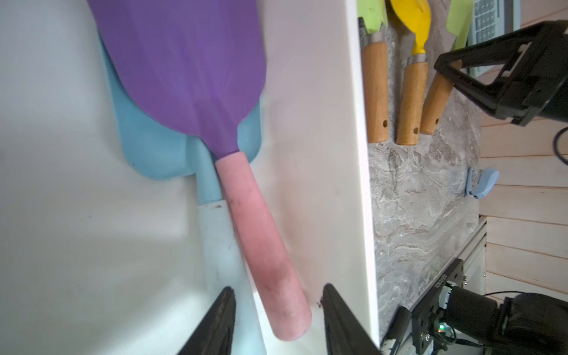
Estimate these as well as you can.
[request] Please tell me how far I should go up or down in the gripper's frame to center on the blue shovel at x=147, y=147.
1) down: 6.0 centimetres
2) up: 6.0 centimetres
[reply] 2)
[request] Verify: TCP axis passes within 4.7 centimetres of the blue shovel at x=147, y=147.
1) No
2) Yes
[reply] 1)
